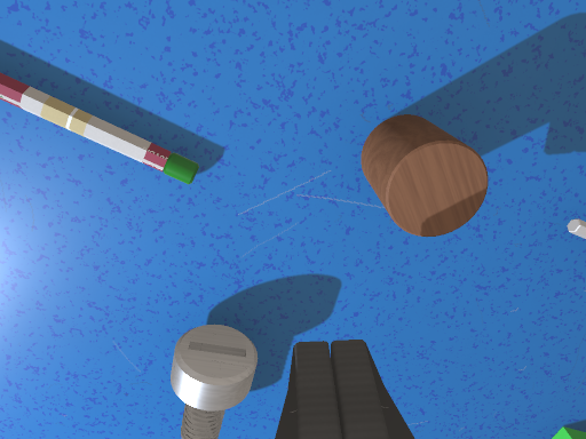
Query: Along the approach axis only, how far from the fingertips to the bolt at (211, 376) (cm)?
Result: 3.5 centimeters
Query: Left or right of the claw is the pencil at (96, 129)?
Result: left
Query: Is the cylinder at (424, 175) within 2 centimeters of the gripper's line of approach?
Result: nope
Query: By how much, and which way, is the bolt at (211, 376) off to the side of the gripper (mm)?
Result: 45 millimeters left
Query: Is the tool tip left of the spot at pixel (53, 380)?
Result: nope
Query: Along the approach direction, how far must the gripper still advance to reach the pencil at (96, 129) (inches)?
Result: 2.3 inches
